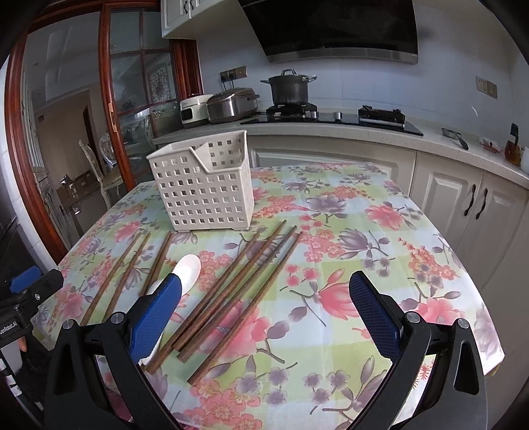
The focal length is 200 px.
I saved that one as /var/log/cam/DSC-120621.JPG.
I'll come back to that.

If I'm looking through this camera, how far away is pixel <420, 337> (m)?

0.049 m.

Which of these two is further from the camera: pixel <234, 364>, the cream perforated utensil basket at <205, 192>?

The cream perforated utensil basket at <205, 192>.

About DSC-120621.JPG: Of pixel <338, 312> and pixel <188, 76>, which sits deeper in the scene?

Pixel <188, 76>.

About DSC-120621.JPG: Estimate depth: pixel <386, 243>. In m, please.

0.271 m.

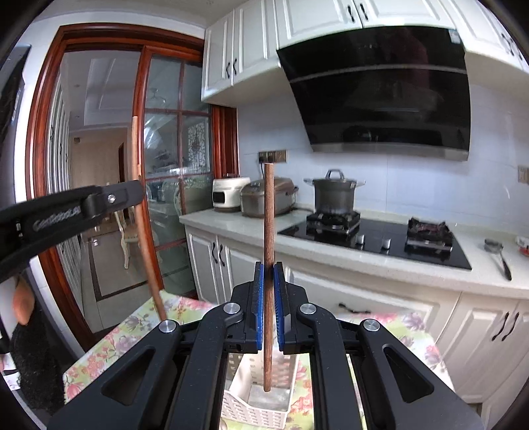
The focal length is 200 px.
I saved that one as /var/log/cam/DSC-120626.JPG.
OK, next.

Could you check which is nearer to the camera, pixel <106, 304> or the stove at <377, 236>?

The stove at <377, 236>.

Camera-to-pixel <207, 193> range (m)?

1.683 m.

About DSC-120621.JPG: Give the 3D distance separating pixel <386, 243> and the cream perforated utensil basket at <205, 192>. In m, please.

0.288 m.

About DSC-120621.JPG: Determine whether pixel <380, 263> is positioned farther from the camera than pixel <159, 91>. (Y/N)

N.

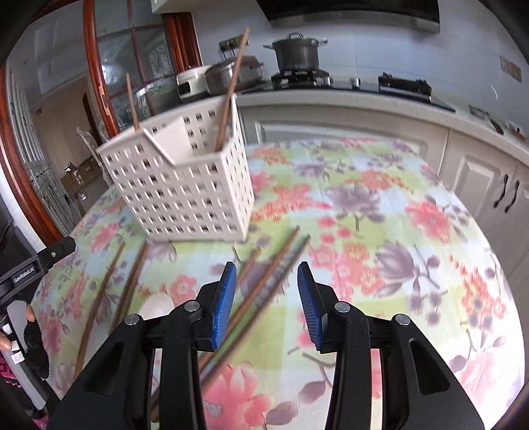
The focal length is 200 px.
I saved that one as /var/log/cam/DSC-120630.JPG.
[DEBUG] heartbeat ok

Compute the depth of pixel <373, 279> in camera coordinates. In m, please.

0.169 m.

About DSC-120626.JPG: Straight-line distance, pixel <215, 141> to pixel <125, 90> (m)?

3.011 m.

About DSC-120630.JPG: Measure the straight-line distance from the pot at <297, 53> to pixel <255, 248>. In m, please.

0.841 m.

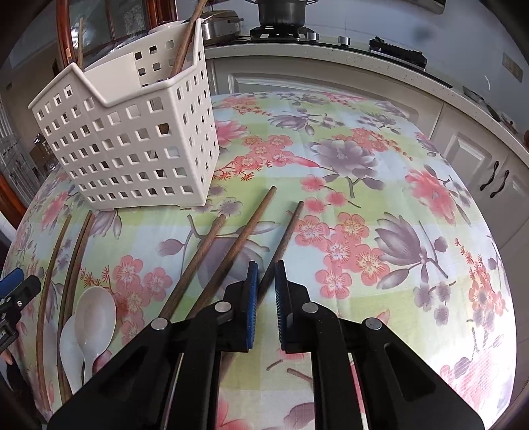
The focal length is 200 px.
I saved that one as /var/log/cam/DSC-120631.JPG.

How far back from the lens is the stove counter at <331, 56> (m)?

0.382 m.

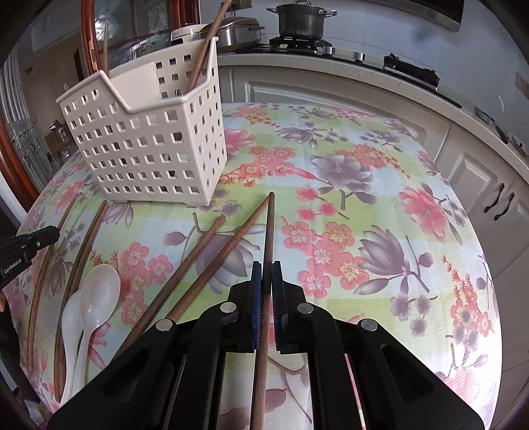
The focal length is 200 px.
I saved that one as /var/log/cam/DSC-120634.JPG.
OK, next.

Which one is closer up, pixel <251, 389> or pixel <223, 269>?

Pixel <251, 389>.

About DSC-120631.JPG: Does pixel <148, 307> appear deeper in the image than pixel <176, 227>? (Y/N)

N.

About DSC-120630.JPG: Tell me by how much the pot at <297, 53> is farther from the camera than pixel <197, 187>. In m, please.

0.451 m.

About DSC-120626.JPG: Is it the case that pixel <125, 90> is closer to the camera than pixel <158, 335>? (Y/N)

N.

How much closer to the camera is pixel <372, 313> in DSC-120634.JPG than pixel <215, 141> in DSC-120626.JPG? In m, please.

1.463 m.

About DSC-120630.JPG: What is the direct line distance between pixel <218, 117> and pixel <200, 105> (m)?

0.027 m.

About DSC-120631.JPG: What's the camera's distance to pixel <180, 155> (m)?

0.124 m.

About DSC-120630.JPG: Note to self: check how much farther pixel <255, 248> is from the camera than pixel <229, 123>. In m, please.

0.031 m.

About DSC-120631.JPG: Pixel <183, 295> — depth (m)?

0.124 m.

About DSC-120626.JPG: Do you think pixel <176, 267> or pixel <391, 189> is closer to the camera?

Pixel <391, 189>.

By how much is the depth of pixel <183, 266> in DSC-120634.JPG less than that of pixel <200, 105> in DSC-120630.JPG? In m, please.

0.052 m.

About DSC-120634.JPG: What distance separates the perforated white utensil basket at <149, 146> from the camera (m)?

0.138 m.

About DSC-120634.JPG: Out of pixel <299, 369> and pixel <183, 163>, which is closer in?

Pixel <299, 369>.

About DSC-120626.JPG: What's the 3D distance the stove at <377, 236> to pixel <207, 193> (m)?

1.364 m.

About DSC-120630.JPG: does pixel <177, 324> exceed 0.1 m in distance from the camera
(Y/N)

N.

